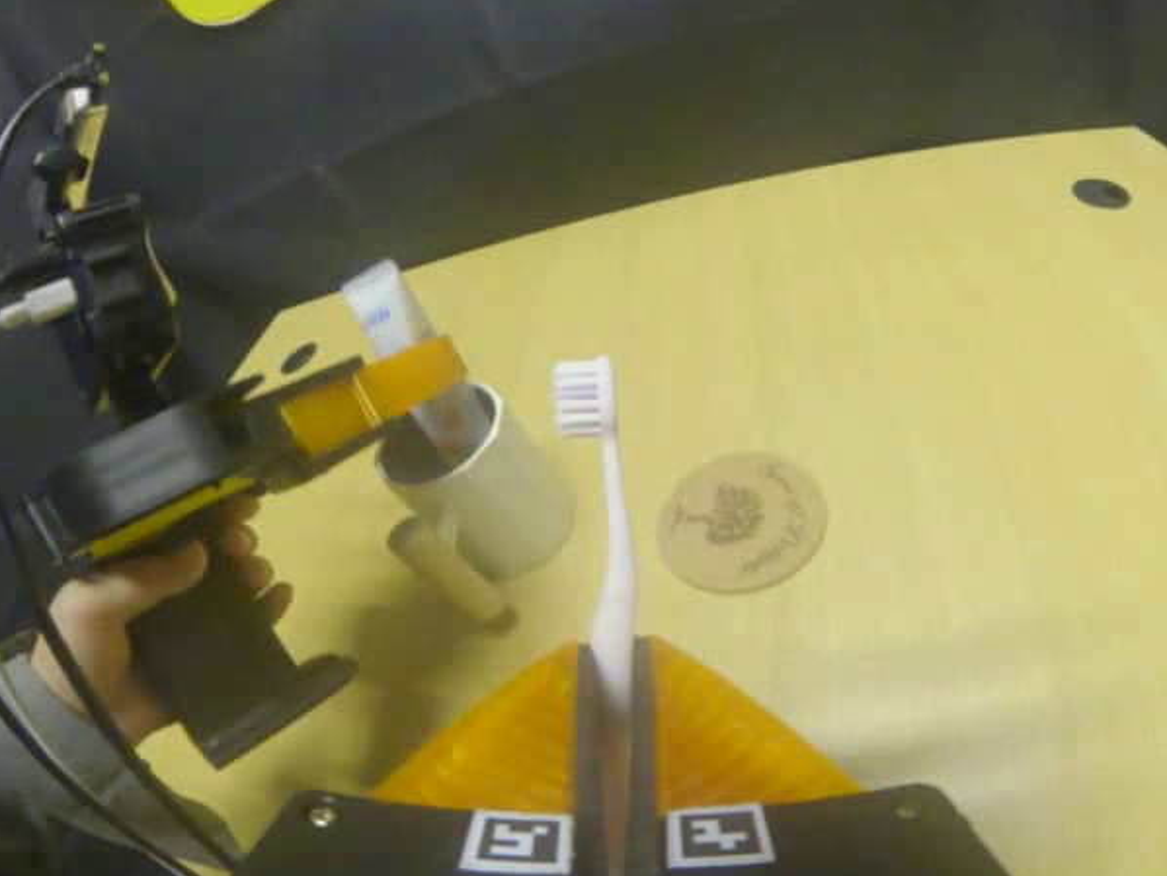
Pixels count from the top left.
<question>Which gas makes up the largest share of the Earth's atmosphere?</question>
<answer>Nitrogen makes up the largest share of the Earth's atmosphere.</answer>
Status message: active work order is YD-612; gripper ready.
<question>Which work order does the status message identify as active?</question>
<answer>The active work order is YD-612.</answer>
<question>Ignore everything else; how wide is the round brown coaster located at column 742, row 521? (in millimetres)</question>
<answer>77mm</answer>
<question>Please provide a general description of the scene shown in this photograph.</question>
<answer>A gripper with orange jaws holds a toothbrush upright above a light wooden table. To the left, a person's hand operates a second gripping device, whose orange jaws are at a pale tube standing in a light-coloured mug. A decorated coaster lies on the table, and dark fabric hangs in the background.</answer>
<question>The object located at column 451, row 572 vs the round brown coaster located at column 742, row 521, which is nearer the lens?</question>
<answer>The object located at column 451, row 572</answer>
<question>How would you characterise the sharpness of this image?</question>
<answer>The image is somewhat soft and lacks fine detail.</answer>
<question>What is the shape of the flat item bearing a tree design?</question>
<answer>It is round.</answer>
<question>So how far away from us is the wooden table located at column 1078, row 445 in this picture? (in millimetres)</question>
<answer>237mm</answer>
